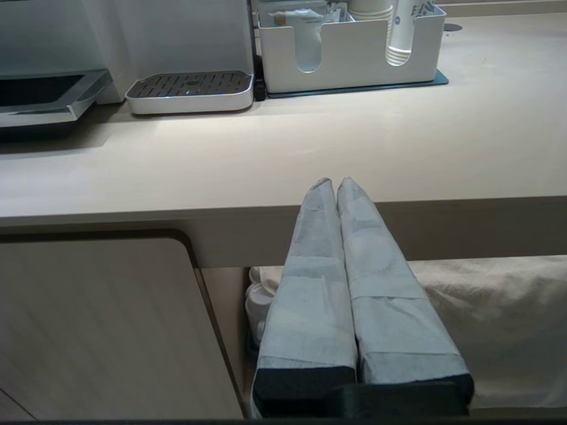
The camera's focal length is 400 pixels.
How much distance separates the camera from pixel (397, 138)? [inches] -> 20.5 in.
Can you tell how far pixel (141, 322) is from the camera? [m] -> 0.570 m.
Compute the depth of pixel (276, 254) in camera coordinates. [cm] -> 48.4 cm.
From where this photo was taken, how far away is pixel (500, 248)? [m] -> 0.465 m.
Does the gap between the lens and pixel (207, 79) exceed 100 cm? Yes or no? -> No.
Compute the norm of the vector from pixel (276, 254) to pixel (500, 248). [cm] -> 26.8 cm.
